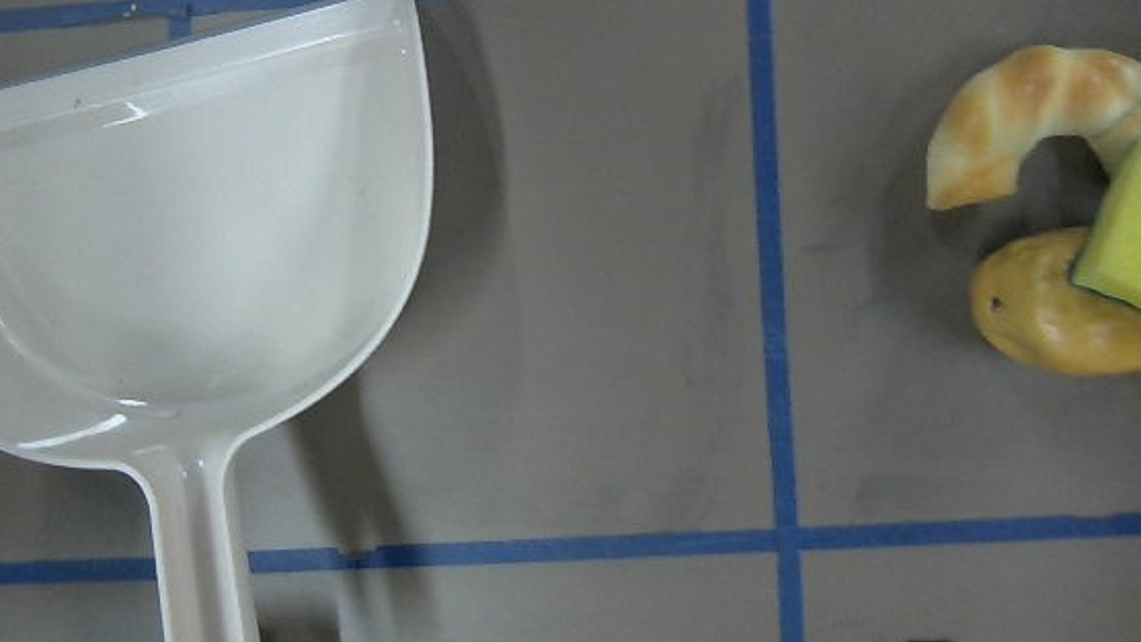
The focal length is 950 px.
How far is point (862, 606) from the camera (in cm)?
39.6
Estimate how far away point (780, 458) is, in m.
0.395
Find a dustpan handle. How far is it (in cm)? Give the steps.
Location: (208, 610)
Edge pixels: (161, 611), (253, 603)
Span in pixels = √((253 − 161)² + (611 − 603)²) = 92 px
Real span ≈ 3.1 cm
Depth = focal length × real span / span in pixels = 950 × 3.1 / 92 = 32.0 cm
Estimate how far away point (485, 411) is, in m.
0.401
